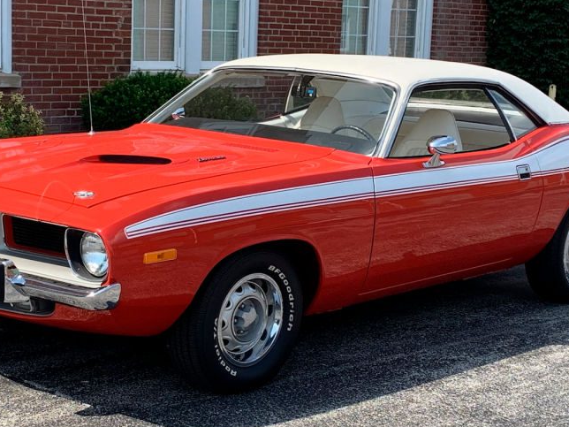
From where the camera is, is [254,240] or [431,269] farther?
[431,269]

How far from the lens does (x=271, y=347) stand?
17.0ft

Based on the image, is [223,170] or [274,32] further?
[274,32]

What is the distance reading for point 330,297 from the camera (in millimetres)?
5527

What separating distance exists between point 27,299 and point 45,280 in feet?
0.48

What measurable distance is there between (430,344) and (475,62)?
1285cm

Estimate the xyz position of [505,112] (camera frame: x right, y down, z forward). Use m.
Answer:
(1.36, -0.62, 6.86)

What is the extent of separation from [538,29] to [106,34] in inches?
317

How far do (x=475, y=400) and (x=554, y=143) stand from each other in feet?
7.38

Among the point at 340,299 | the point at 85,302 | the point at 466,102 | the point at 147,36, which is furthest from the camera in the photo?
the point at 147,36

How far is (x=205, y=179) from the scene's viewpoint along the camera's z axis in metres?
5.00

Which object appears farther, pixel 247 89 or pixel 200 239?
pixel 247 89

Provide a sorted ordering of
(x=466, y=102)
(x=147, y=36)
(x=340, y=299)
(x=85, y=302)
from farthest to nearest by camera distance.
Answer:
(x=147, y=36)
(x=466, y=102)
(x=340, y=299)
(x=85, y=302)

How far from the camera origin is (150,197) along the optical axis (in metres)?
4.66

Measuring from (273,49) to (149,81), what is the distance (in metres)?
2.66

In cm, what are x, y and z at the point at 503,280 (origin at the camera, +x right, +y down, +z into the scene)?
(155, 48, 788)

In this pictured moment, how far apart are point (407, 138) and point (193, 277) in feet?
5.92

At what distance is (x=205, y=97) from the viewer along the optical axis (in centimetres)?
672

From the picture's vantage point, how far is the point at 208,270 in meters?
4.78

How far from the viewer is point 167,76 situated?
480 inches

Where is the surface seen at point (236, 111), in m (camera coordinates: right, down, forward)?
(-0.29, -0.60, 6.57)

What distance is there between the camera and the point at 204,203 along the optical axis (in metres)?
4.76

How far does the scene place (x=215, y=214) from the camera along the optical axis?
478 cm
